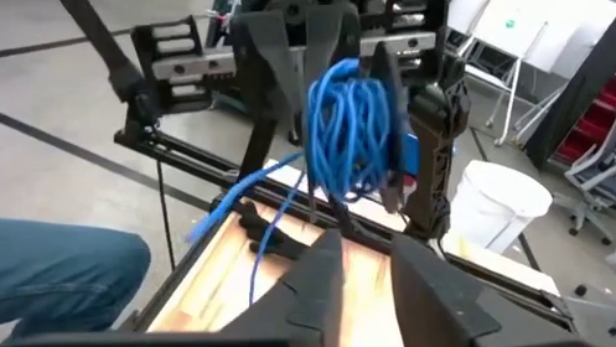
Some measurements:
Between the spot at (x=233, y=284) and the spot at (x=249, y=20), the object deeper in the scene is the spot at (x=233, y=284).
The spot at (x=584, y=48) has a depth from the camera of 4.29 m.
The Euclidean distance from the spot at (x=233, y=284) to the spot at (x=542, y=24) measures 4.85 m.
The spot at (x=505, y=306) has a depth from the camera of 0.07 m.
